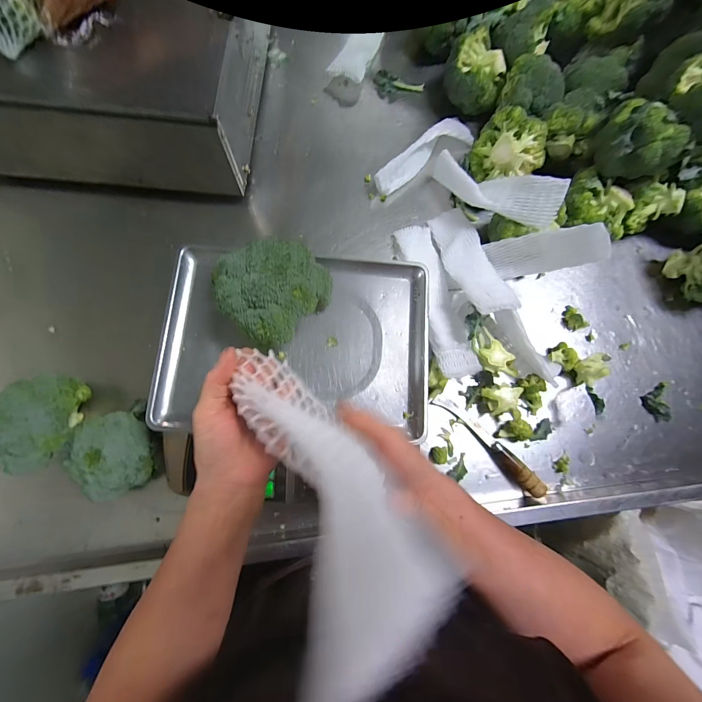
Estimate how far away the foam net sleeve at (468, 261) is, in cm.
52.7
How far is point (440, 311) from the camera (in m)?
0.507
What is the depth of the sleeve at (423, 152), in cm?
59.2
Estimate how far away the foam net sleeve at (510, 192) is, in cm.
52.1
